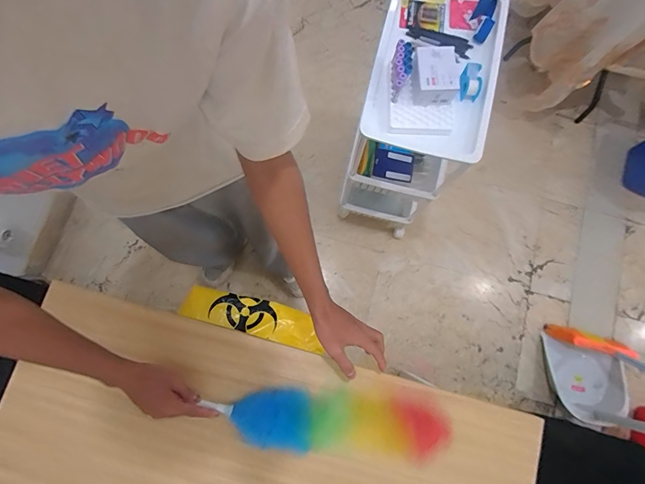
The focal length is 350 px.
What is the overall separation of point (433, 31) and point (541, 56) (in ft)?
2.189

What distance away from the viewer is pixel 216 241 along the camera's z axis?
97.3cm

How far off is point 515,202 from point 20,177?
1.520m

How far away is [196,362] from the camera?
0.600 m

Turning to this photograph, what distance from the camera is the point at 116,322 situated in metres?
0.609

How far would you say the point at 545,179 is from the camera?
1419mm

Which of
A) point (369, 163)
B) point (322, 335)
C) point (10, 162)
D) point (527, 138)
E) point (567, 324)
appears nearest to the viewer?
point (10, 162)

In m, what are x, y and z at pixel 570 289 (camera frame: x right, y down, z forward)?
(0.931, 0.181, 1.322)

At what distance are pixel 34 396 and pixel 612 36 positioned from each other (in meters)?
1.655

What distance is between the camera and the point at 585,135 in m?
1.445

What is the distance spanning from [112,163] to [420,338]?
117.8 cm

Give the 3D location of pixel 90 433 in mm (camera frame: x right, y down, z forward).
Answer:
(-380, 315, 575)

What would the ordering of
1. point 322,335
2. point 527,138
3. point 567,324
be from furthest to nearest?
point 527,138
point 567,324
point 322,335

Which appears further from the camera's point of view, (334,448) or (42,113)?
(334,448)

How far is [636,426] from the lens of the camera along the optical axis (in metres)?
1.030

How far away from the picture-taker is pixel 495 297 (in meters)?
1.340

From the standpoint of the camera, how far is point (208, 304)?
0.887m

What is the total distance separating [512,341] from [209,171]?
1.237 m

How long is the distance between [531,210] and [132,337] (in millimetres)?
1439

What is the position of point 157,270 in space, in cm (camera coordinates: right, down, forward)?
(-62.3, 10.8, 133.2)

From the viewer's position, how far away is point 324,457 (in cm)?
57.2

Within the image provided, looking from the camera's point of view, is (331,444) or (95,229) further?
(95,229)

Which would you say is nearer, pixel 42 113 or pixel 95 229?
pixel 42 113
